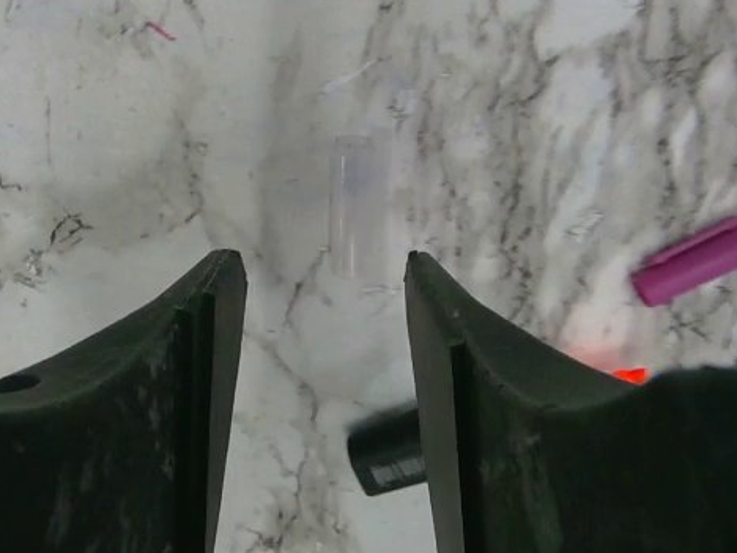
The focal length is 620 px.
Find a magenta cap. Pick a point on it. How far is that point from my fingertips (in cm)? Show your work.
Where the fingertips would meet: pixel (322, 266), depth ≈ 14.9 cm
Magenta cap: pixel (736, 243), depth ≈ 18.4 cm
Ahead = object depth − fingertip depth = 18.4 − 14.9 = 3.5 cm
Right of the fingertips ≈ 12.3 cm
Down from the fingertips ≈ -0.2 cm
Distance = √(ahead² + right² + down²) = √(3.5² + 12.3² + (-0.2)²) = 12.8 cm
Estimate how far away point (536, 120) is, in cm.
17.4
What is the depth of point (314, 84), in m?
0.166
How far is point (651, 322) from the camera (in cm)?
20.2
